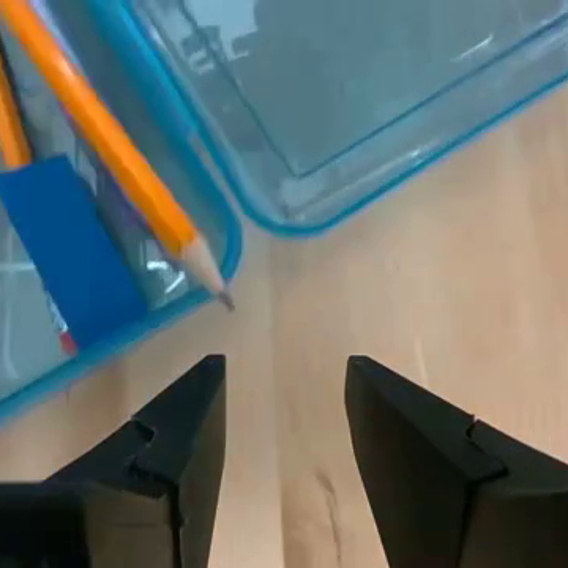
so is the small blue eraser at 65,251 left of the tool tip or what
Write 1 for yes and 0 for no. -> 1
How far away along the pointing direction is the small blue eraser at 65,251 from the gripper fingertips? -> 2.8 centimetres
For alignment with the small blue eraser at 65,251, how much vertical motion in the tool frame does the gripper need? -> up by 1.9 centimetres
